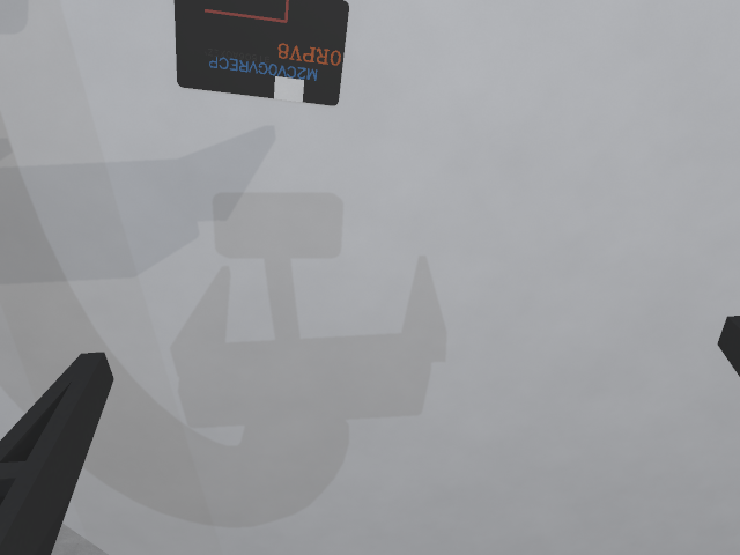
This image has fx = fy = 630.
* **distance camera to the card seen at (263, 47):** 32 centimeters
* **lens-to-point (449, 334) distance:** 44 centimeters
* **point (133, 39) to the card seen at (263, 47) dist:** 7 centimeters
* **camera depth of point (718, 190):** 38 centimeters
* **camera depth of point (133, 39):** 32 centimeters
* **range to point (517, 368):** 46 centimeters
